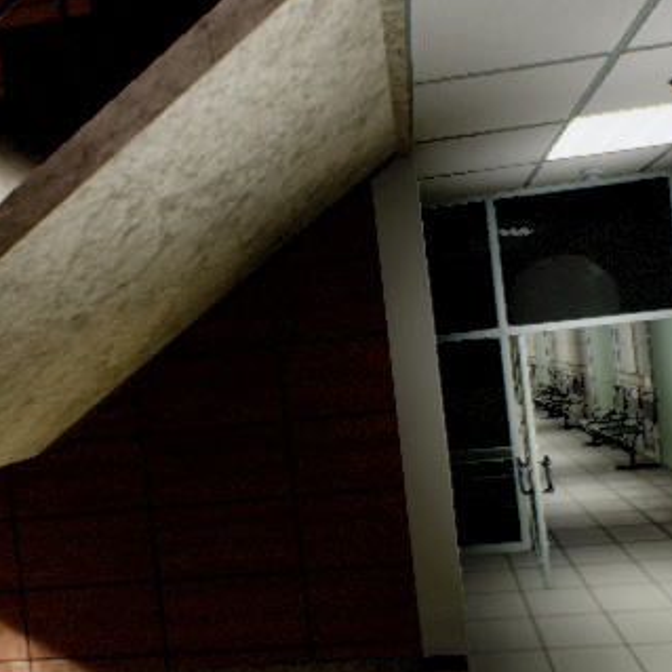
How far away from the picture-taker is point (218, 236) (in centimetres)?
324

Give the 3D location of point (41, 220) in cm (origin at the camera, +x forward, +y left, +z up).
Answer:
(202, 88, 34)

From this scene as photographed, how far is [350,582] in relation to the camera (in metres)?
4.39

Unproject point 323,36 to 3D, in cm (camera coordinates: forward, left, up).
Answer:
(227, 4, 99)

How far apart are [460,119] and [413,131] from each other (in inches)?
11.5

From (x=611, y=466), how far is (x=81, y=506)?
726 cm

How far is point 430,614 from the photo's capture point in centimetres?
430

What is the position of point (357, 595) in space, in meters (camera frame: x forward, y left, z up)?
(4.38, -0.14, -1.71)

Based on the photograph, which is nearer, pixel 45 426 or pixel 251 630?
pixel 45 426

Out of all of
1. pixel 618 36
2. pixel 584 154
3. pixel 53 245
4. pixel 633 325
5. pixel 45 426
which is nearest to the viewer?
pixel 53 245

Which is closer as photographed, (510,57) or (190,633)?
(510,57)

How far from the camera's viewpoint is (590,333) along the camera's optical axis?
476 inches

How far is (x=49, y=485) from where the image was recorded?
4.65 m

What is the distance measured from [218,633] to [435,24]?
3.89 meters

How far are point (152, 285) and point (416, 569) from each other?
2496mm

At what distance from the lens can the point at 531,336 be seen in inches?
724

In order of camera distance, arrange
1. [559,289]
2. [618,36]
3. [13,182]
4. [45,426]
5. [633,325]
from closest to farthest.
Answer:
[13,182]
[618,36]
[45,426]
[559,289]
[633,325]

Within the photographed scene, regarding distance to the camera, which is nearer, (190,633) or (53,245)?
(53,245)

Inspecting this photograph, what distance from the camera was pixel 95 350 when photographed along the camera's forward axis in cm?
343

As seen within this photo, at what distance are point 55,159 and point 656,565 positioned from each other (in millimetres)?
5465

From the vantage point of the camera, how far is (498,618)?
188 inches

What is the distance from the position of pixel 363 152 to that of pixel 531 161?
2.01 m

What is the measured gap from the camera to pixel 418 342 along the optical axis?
14.2 feet
